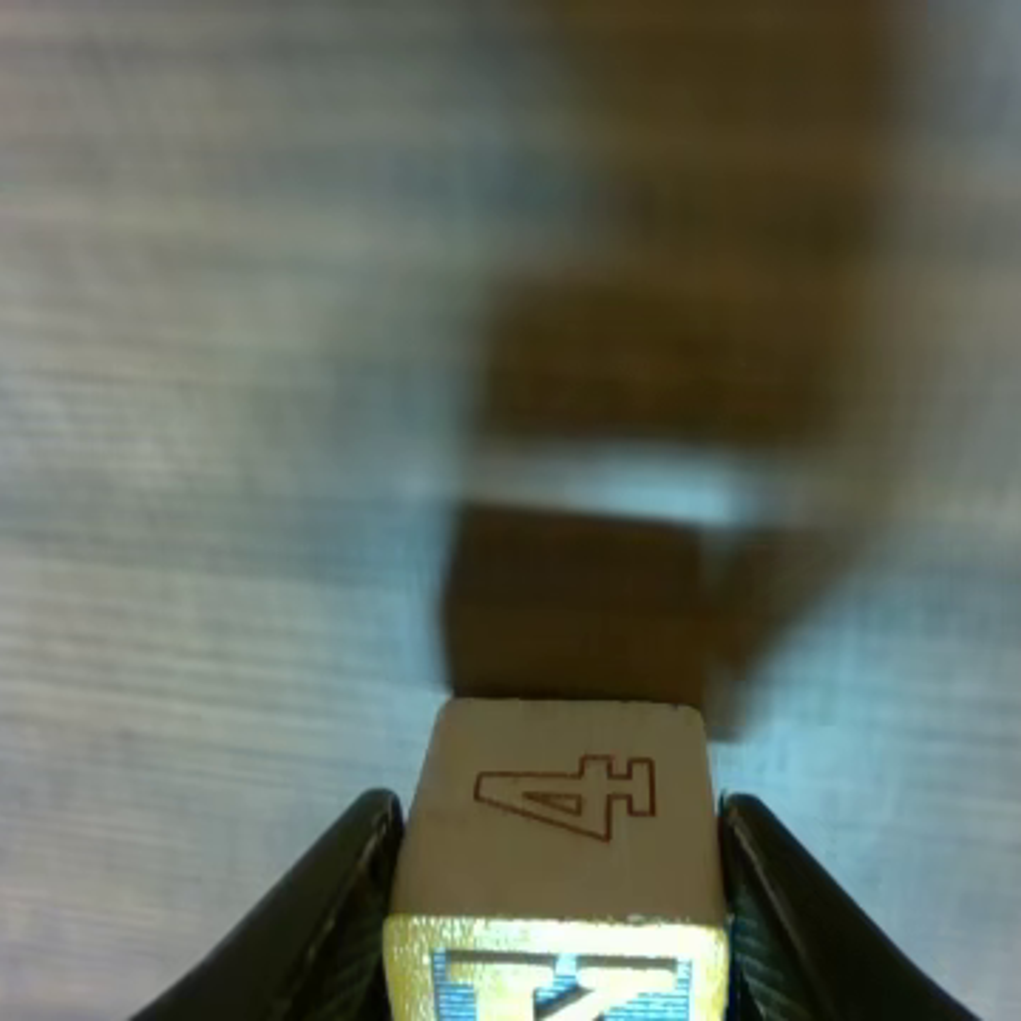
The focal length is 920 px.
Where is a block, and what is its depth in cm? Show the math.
Position in the image: (554, 906)
Edge pixels: (401, 859), (718, 859)
Span in pixels = 718 - 401 = 317 px
Physical span: about 2.8 cm
Depth = focal length * physical span / span in pixels = 920 * 2.8 / 317 = 8.1 cm
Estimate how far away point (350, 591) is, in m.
0.101
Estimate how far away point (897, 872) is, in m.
0.111
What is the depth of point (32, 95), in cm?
7.9
